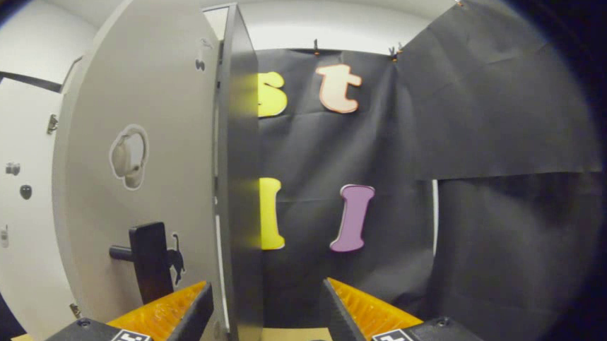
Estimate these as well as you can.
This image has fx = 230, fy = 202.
- How far back from the lens is the surface at (133, 325)? Report lengths in centimeters.
= 5.6
- Need depth of the surface at (112, 339) from the camera. Report lengths in centimeters.
= 3.7
- The surface at (374, 308) and the surface at (364, 277): how much farther off is the second one? Report lengths in centimeters.
= 70.8
- In this picture, how far from the camera is the surface at (310, 260)? Report lengths in centimeters.
= 80.1
- Quick one: depth of the surface at (391, 203)? Report lengths in centimeters.
= 82.3
- Say the depth of the surface at (381, 217). Report lengths in centimeters.
= 82.0
